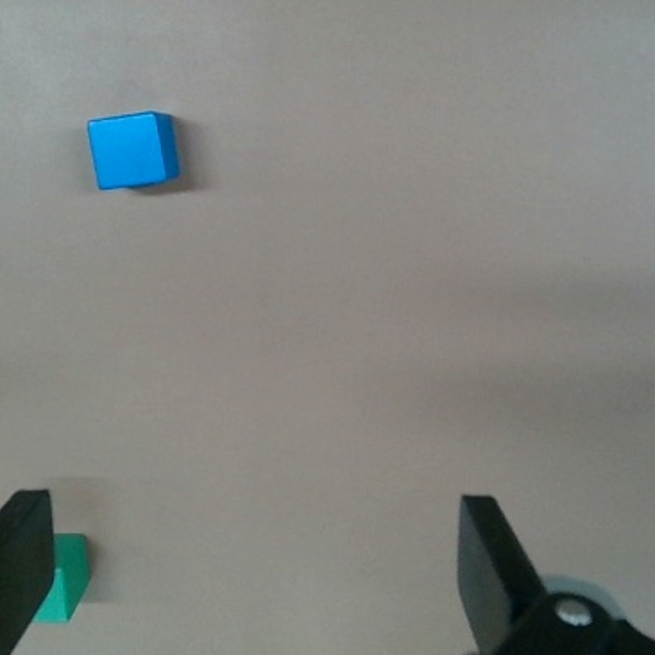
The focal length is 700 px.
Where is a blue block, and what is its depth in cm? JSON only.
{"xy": [129, 151], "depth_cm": 48.4}
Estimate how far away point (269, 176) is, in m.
0.528
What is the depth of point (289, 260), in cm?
53.9
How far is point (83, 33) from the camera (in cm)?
51.3
